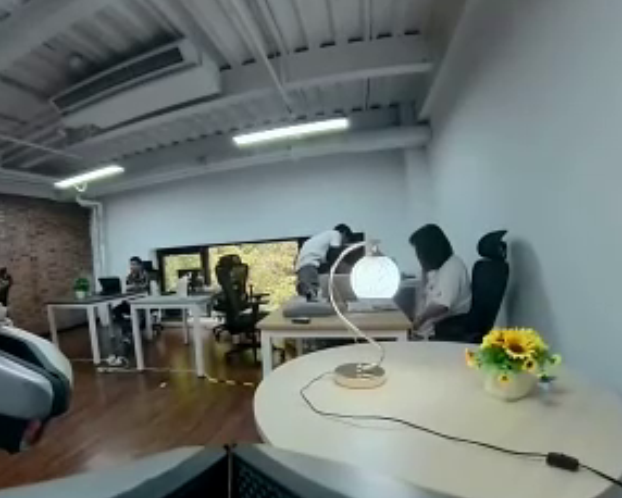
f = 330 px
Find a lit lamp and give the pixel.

column 364, row 370

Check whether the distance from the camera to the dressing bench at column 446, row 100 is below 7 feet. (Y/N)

This photo doesn't show any dressing bench.

